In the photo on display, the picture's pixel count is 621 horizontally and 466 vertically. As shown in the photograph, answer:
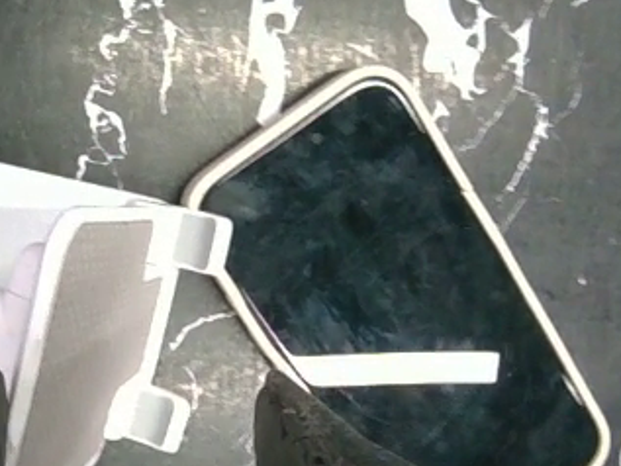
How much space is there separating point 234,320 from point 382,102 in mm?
75

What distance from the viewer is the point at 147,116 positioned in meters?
0.236

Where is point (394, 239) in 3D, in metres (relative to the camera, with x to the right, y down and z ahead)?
(0.023, 0.002, 0.255)

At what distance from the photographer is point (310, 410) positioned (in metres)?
0.119

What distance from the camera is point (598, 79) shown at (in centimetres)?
28.2

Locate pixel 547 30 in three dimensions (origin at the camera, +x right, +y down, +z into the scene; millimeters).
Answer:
(68, -60, 274)

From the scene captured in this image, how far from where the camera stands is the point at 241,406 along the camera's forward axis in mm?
257

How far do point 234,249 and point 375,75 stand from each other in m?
0.062

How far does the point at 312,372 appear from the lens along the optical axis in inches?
9.93

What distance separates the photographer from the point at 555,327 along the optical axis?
290 mm

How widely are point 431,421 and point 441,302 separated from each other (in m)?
0.038

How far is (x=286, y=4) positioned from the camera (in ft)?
0.807

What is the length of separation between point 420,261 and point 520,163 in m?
0.046

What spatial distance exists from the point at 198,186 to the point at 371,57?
6.5cm

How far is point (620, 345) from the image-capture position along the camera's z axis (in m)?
0.298

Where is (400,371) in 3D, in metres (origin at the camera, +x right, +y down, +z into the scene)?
(0.026, 0.042, 0.262)

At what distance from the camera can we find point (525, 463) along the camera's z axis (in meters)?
0.280

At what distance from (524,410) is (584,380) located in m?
0.030
